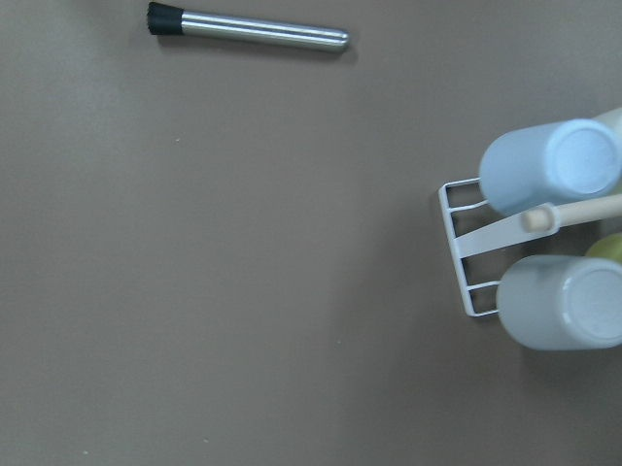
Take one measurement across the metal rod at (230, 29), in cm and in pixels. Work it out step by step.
Real size ≈ 20.5 cm
Endpoints: (147, 17), (348, 47)
Apparent size = √((348 − 147)² + (47 − 17)²) = 203 px
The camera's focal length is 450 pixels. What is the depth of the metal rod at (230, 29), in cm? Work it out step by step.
Distance = focal length × real size ÷ apparent size = 450 × 20.5 ÷ 203 = 45.4 cm
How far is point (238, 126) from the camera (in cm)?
46.4
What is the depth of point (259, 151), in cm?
46.1
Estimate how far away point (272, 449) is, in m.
0.414
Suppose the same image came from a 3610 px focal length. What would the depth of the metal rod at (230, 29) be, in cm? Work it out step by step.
Distance = focal length × real size ÷ apparent size = 3610 × 20.5 ÷ 203 = 364.6 cm
